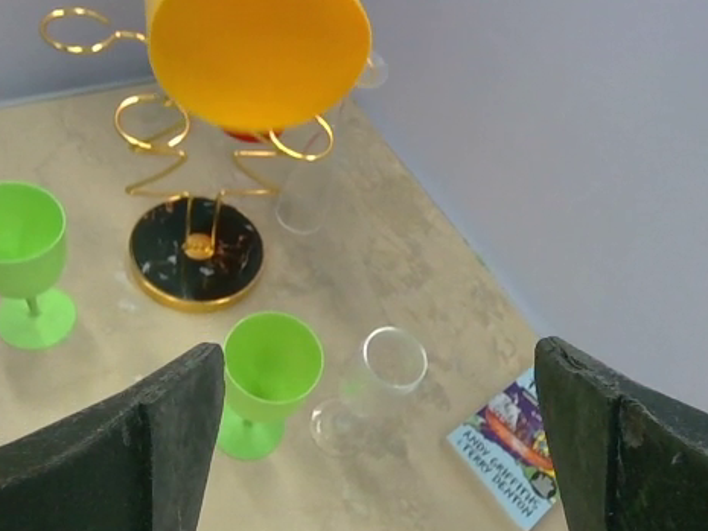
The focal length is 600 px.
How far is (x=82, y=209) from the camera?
720mm

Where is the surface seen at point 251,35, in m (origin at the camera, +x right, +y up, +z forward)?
(-0.037, 0.083, 0.220)

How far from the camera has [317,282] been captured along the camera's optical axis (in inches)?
29.77

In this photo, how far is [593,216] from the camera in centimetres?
70.6

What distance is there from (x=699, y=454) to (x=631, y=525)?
26 mm

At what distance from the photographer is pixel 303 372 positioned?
0.530 meters

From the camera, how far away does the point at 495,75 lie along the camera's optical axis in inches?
29.66

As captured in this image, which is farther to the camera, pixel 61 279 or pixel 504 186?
pixel 504 186

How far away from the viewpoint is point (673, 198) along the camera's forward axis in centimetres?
62.1

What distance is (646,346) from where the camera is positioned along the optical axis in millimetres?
702

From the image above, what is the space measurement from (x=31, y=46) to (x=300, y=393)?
59.4 centimetres

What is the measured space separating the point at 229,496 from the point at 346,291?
0.936 feet

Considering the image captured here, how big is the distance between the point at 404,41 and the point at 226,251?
1.322 feet

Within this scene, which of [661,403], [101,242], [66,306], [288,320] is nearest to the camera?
[661,403]

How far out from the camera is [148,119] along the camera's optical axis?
828 millimetres

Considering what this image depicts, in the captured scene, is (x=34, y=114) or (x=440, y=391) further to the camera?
(x=34, y=114)

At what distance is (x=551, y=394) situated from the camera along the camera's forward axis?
0.431ft

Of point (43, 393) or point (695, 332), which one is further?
point (695, 332)

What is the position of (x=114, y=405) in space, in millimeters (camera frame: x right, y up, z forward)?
(-41, -24, 103)

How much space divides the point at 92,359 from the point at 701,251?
64.8cm

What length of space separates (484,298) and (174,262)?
0.408m

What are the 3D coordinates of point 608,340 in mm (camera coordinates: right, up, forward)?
(323, -95, 742)

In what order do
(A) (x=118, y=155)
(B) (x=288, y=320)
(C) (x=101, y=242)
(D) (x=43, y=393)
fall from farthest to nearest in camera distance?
(A) (x=118, y=155), (C) (x=101, y=242), (D) (x=43, y=393), (B) (x=288, y=320)
